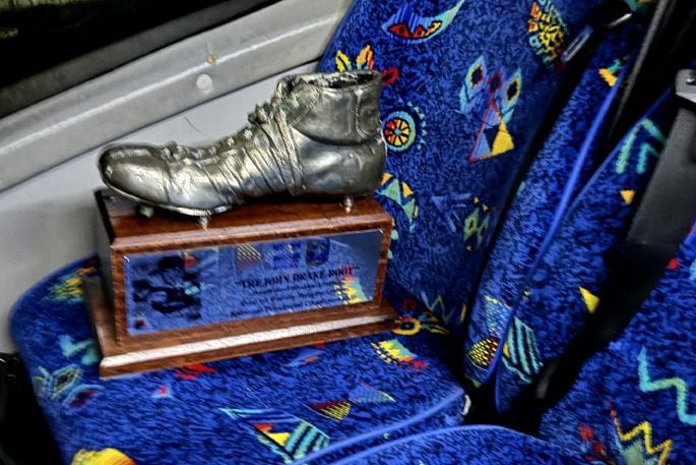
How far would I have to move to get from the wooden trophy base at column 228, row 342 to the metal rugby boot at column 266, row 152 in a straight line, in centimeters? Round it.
Roughly 19 centimeters
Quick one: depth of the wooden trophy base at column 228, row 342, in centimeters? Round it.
Roughly 107 centimeters
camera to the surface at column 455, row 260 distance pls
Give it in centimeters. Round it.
Roughly 115 centimeters
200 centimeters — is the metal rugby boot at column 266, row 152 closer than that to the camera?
Yes
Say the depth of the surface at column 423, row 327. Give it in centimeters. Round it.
Roughly 115 centimeters
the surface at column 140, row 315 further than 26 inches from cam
Yes
